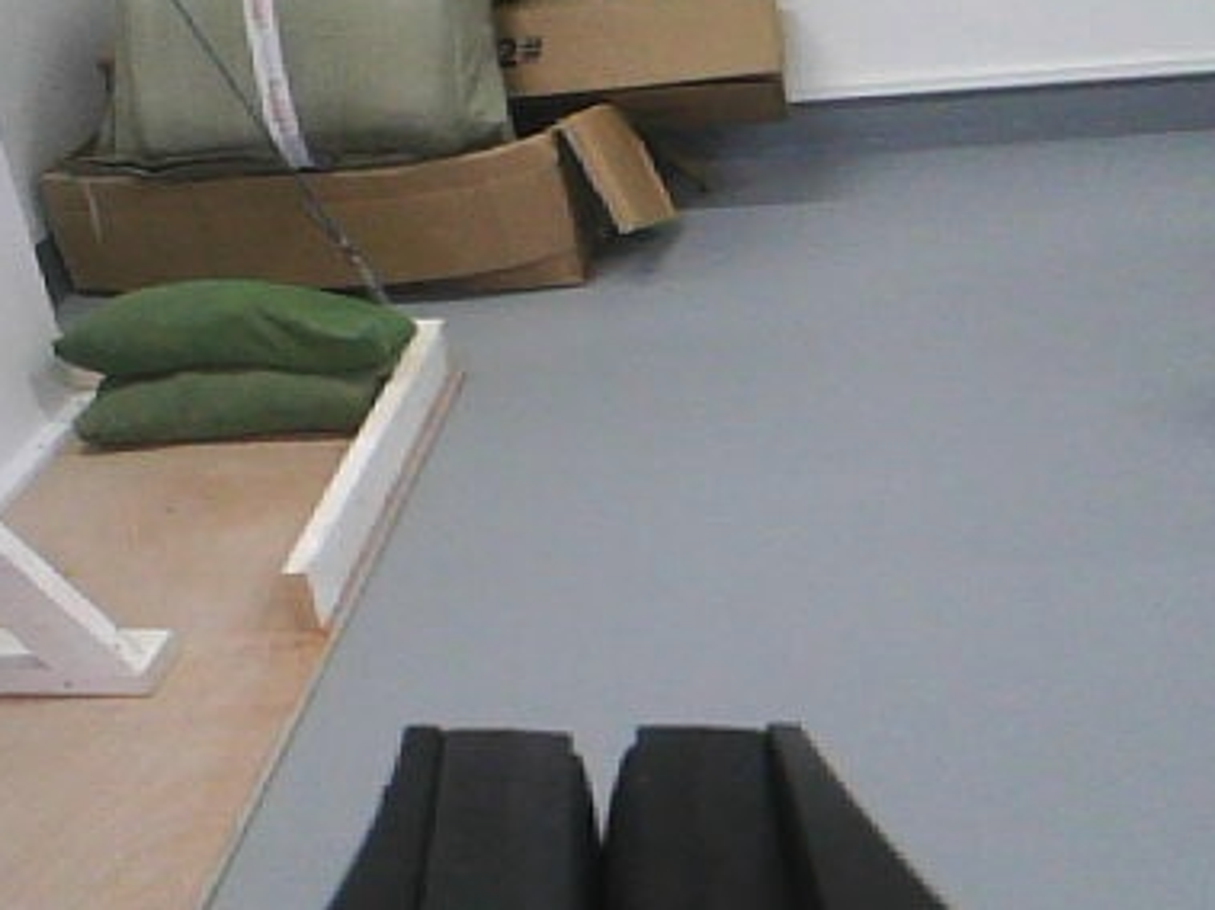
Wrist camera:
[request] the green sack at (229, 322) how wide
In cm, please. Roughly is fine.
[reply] ~12 centimeters
